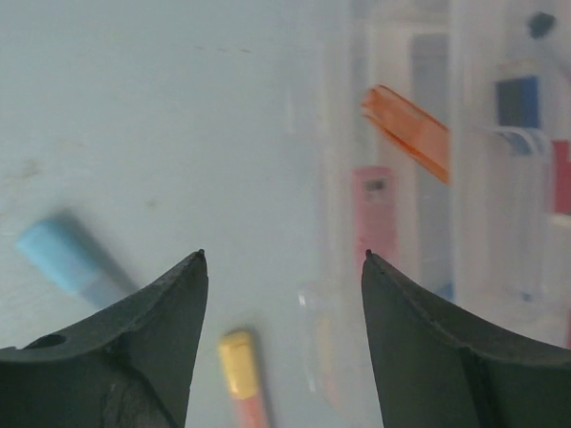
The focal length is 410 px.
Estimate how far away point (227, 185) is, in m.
0.284
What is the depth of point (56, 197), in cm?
24.6
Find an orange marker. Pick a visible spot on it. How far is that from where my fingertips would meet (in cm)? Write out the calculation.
Where the fingertips would meet: at (284, 260), depth ≈ 14.9 cm
Orange marker: at (235, 348), depth ≈ 28.7 cm
Ahead = object depth − fingertip depth = 28.7 − 14.9 = 13.8 cm
Right of the fingertips ≈ -3.5 cm
Down from the fingertips ≈ 7.7 cm
Total distance = √(ahead² + right² + down²) = √(13.8² + (-3.5)² + 7.7²) = 16.2 cm
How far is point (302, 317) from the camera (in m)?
0.321
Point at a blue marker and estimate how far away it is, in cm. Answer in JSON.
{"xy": [47, 244], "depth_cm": 23.3}
